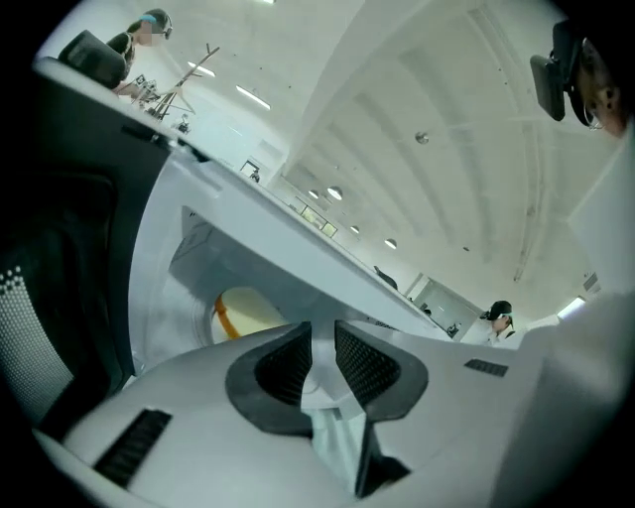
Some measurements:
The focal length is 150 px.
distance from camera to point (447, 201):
265.8 cm
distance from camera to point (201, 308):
19.1 cm
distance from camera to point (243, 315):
20.4 cm
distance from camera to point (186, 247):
17.0 cm
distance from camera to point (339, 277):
10.5 cm
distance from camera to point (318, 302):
39.0 cm
